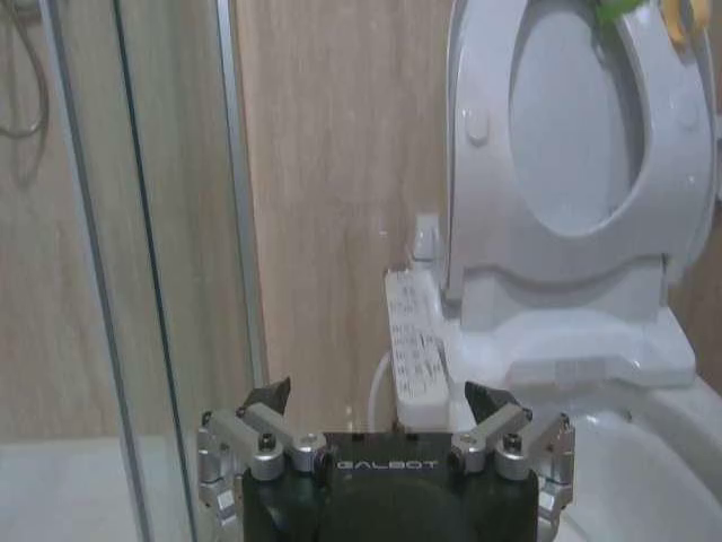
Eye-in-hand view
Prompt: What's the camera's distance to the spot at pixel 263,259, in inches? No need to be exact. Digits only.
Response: 36

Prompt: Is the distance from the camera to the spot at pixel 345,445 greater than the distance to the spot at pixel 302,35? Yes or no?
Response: No

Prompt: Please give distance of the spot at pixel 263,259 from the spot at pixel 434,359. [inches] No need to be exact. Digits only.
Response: 22

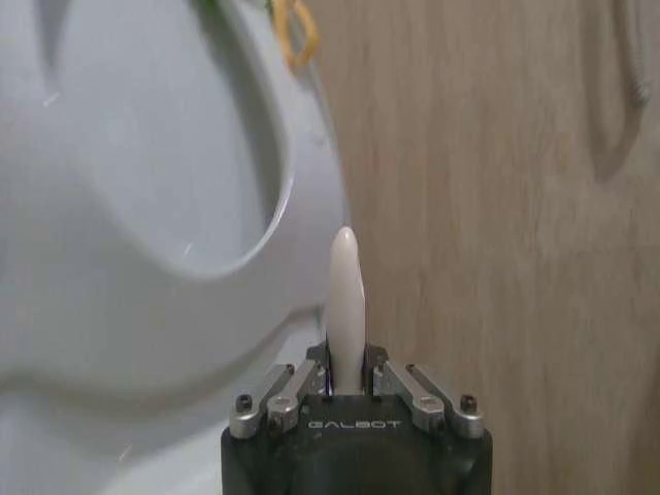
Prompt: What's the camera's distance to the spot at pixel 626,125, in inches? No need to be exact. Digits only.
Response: 20

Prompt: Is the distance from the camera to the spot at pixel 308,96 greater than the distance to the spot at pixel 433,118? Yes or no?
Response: No

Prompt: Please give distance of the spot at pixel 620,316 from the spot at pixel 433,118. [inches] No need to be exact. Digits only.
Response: 16

